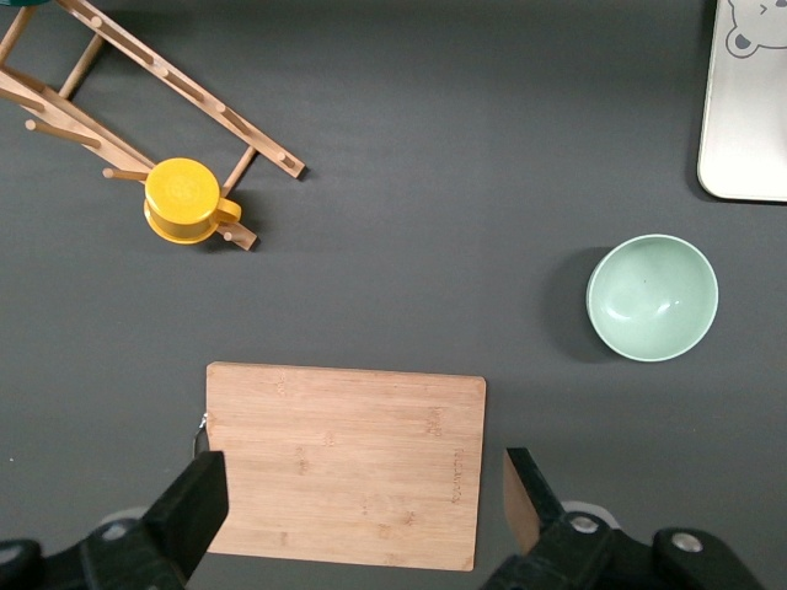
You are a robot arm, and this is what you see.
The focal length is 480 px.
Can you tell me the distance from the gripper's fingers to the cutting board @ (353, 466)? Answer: 42.7cm
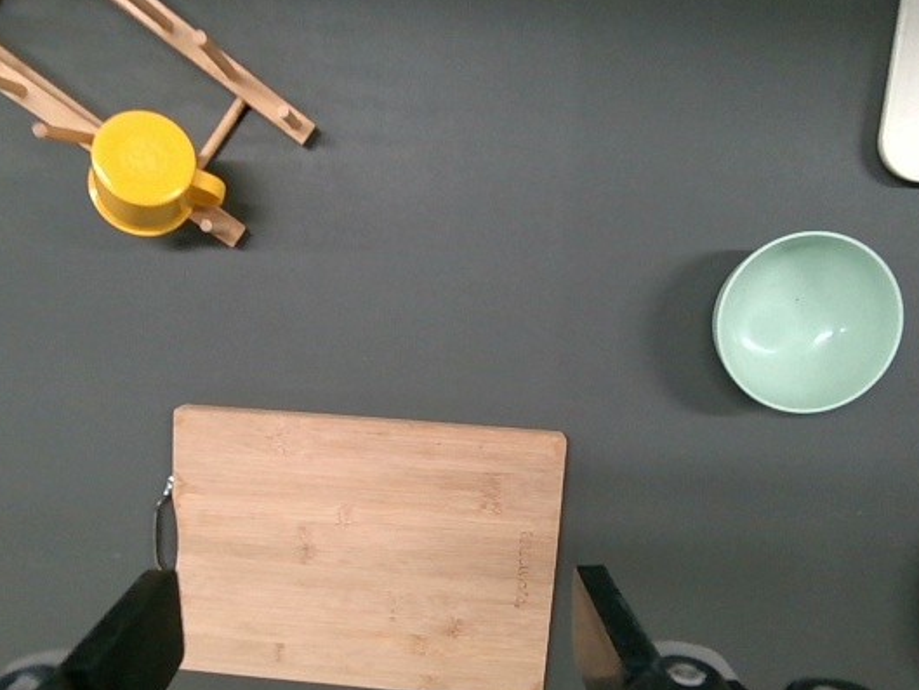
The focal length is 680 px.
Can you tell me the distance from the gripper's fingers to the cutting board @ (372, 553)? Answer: 42.3cm
